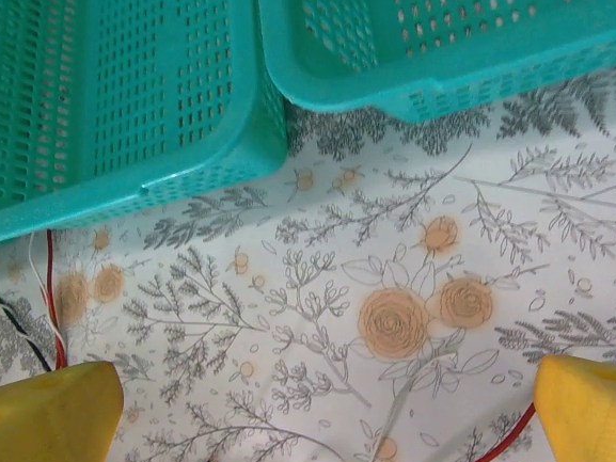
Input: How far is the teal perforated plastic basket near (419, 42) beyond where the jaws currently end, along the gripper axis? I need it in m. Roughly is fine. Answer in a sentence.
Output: Only counting the approach direction, the teal perforated plastic basket near (419, 42) is forward of the fingertip plane by 0.21 m.
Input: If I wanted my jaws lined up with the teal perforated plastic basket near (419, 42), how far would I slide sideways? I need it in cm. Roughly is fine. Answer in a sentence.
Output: The left-right offset of the teal perforated plastic basket near (419, 42) with respect to the end effector is 6 cm to the right.
